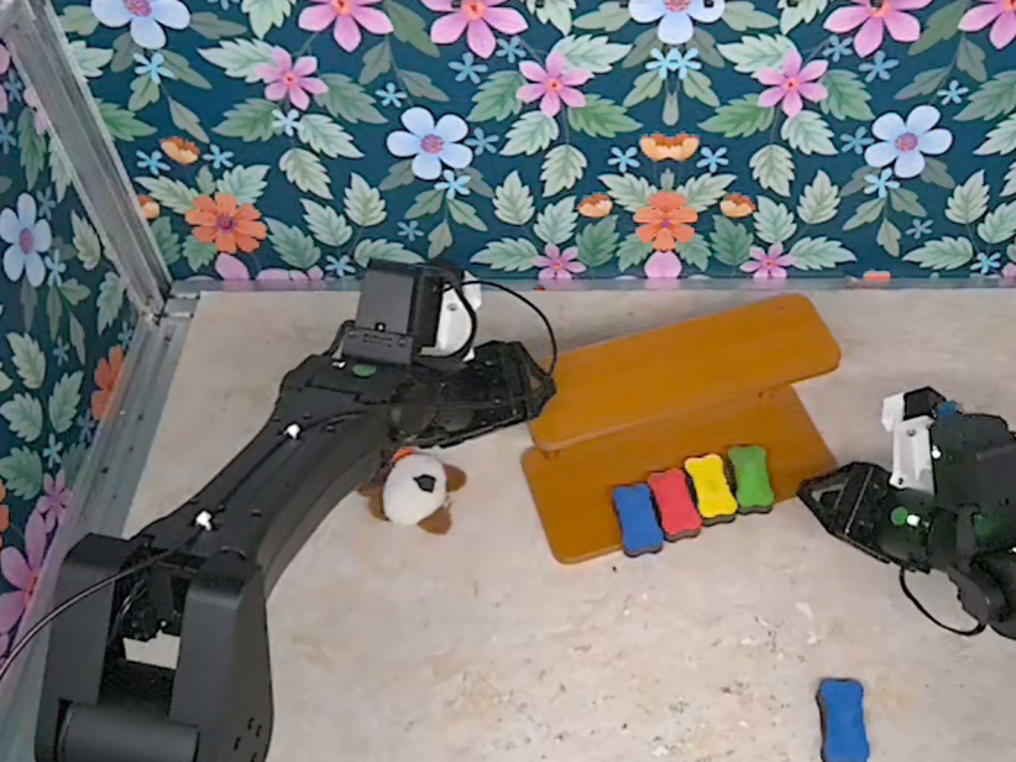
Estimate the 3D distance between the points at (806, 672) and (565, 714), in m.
0.214
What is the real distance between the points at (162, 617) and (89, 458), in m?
0.692
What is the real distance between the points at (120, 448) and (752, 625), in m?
0.682
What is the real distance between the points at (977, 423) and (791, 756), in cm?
31.9
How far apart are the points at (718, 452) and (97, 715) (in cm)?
65.3
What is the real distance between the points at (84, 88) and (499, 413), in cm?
58.6
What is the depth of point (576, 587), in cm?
99.1
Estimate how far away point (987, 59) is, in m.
1.051
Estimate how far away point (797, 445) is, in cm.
107.7
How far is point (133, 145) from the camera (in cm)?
112.2
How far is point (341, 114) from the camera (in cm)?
109.3
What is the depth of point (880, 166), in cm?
115.5
